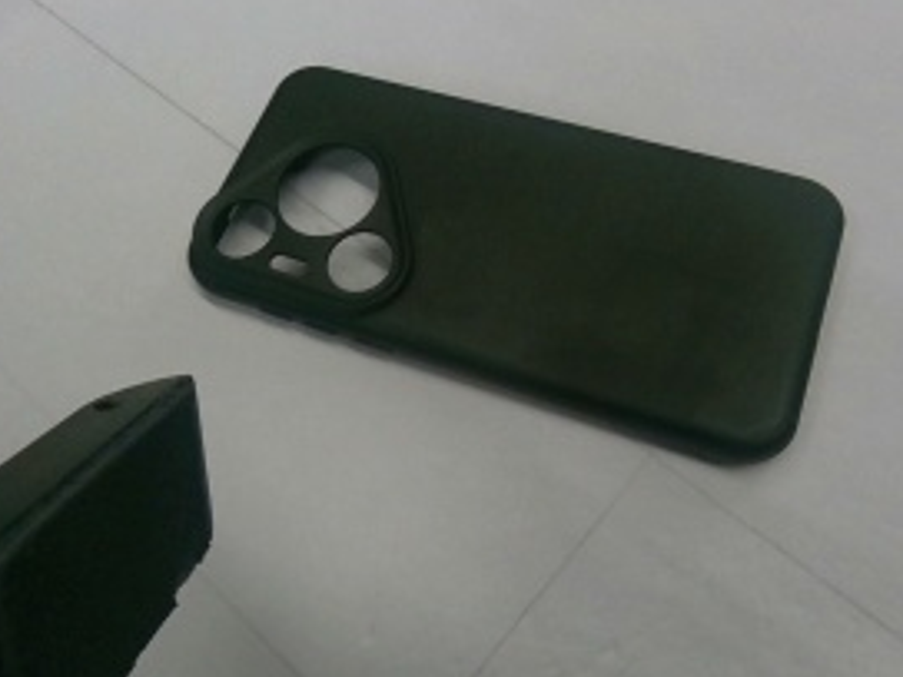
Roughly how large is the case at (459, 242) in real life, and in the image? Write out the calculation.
True span ≈ 16.1 cm
Edges: (225, 184), (818, 332)
Apparent span = √((818 − 225)² + (332 − 184)²) = 611 px
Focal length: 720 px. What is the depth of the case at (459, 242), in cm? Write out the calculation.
Depth = focal length × true span / apparent span = 720 × 16.1 / 611 = 19.0 cm
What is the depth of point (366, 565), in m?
0.174
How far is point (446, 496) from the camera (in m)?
0.178
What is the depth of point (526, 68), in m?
0.222
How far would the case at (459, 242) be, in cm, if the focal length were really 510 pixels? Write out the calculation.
Depth = focal length × true span / apparent span = 510 × 16.1 / 611 = 13.4 cm
